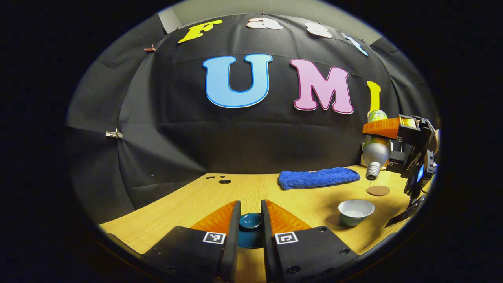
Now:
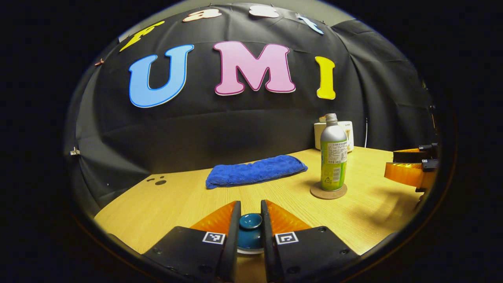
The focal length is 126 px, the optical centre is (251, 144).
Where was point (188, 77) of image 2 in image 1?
[270, 86]
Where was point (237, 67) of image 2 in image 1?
[312, 85]
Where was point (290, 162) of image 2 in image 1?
[347, 172]
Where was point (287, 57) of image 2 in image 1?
[347, 81]
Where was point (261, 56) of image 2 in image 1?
[329, 78]
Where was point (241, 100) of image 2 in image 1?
[313, 116]
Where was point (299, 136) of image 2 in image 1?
[349, 153]
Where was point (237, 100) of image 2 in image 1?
[310, 116]
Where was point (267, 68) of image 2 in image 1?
[333, 90]
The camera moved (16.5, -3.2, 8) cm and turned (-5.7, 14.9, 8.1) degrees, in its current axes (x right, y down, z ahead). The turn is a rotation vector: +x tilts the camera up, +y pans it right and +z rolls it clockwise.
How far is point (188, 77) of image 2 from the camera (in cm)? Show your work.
Match in image 1: (270, 86)
Lens distortion: too large to triangulate
Depth ≈ 39.3 cm
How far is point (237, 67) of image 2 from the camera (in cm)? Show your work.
Match in image 1: (312, 85)
Lens distortion: too large to triangulate
Depth ≈ 42.6 cm
